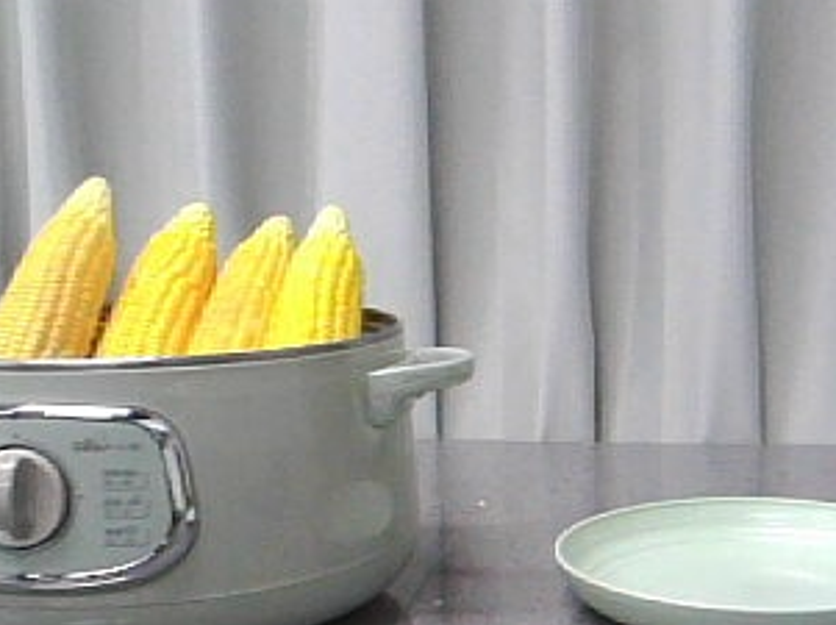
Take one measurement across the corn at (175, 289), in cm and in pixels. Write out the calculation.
Real size ~ 3.9 cm
Opposite edges: (131, 271), (205, 301)
Size in pixels = sqrt((205 - 131)**2 + (301 - 271)**2) = 80 px
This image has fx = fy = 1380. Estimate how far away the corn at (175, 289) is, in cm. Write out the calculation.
Depth = focal length * real size / size in pixels = 1380 * 3.9 / 80 = 67.3 cm
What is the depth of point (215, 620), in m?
0.568
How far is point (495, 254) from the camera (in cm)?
104.3
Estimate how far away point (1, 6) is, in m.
1.027
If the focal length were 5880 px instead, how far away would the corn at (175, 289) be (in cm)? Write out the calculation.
Depth = focal length * real size / size in pixels = 5880 * 3.9 / 80 = 286.6 cm
